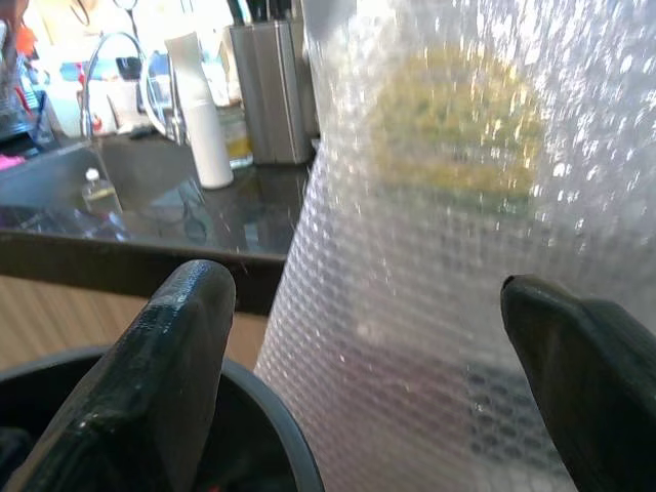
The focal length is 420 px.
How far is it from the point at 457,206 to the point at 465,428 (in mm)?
116

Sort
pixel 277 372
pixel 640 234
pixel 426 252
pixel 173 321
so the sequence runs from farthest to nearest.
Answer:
pixel 277 372, pixel 426 252, pixel 640 234, pixel 173 321

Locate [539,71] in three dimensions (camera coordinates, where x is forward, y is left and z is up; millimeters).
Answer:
(151, -75, 63)

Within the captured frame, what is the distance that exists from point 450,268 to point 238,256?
0.312m

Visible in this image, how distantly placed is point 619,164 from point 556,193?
0.022m

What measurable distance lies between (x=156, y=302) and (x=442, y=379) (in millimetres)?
176

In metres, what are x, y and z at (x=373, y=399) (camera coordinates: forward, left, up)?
(0.238, -0.023, -0.087)

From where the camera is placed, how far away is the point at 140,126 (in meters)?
0.994

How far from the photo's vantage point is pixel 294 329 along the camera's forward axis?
0.259m

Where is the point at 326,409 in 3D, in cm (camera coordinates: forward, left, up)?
(25.2, 0.4, -9.8)

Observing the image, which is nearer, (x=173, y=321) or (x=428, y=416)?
(x=173, y=321)

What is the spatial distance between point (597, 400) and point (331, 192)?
0.165 meters

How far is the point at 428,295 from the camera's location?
0.681 feet

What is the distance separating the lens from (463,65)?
0.161m

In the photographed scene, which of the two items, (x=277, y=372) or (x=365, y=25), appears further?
(x=277, y=372)

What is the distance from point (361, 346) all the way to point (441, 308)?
0.054 meters

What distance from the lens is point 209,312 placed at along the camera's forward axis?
0.267 feet

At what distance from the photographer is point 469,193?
17.8 centimetres

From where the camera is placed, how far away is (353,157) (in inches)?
7.90

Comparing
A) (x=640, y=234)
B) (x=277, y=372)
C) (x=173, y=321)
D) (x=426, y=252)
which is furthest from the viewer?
(x=277, y=372)

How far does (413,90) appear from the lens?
0.573 ft

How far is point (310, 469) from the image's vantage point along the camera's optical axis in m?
0.181
